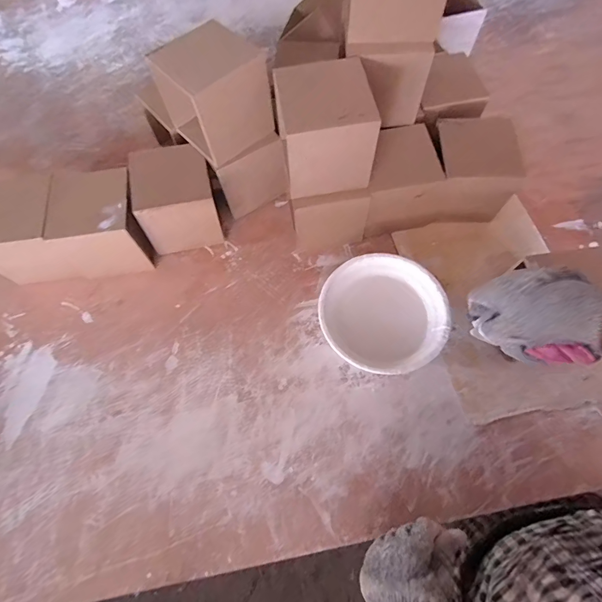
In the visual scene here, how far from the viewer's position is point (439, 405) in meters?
0.494

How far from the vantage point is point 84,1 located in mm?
865

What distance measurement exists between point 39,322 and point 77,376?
11.7cm

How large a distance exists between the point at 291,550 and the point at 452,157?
0.557m

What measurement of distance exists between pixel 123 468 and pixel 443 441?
42.1cm

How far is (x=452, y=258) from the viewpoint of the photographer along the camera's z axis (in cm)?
59.9

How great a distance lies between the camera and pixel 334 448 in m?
0.473

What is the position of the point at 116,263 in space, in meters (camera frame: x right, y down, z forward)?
(-0.280, -0.057, 0.551)

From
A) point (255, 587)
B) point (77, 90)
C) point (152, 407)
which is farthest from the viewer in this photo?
point (255, 587)

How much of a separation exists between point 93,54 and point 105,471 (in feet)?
2.801

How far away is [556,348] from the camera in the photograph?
0.348m

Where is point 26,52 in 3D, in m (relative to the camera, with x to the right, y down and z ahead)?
(-0.603, -0.544, 0.795)

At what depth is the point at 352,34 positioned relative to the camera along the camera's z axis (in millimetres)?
459

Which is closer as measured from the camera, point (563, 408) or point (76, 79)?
point (563, 408)

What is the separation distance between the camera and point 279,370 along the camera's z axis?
0.517m

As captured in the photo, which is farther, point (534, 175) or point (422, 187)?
point (534, 175)

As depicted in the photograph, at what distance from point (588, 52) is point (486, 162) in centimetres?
51.8

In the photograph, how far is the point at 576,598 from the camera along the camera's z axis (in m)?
0.217

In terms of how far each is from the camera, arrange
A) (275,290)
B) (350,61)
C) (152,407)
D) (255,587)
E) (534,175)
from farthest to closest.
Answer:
1. (255,587)
2. (534,175)
3. (275,290)
4. (152,407)
5. (350,61)

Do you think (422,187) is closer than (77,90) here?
Yes

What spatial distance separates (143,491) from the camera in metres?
0.459

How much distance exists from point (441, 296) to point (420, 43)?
322 millimetres

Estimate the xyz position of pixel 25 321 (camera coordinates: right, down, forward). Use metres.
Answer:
(-0.422, 0.031, 0.556)
